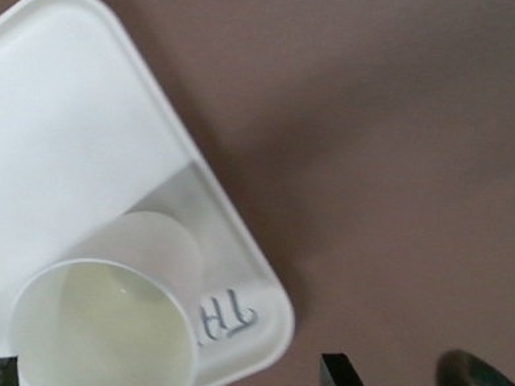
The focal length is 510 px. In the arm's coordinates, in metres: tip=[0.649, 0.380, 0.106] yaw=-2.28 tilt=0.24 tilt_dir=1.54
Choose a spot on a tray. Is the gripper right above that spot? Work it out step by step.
Tray: pixel (44, 132)
Going straight down, the gripper lands at: (189, 312)
Offset right in the picture ≈ -0.091 m
Offset up in the picture ≈ 0.055 m
Picture right, in the arm's axes = (cos(yaw), sin(yaw)) = (cos(-2.28), sin(-2.28)) = (-0.651, -0.759)
Picture up, in the arm's axes = (-sin(yaw), cos(yaw)) = (0.759, -0.651)
Move = offset right · picture right + offset up · picture up = -0.091 · (-0.651, -0.759) + 0.055 · (0.759, -0.651) = (0.101, 0.033) m
New position = tip + move = (0.649, 0.380) + (0.101, 0.033) = (0.750, 0.413) m
Length of the move = √(0.101² + 0.033²) = 0.106 m
Lined up (within 0.02 m)? 0.106 ≥ 0.02, so no
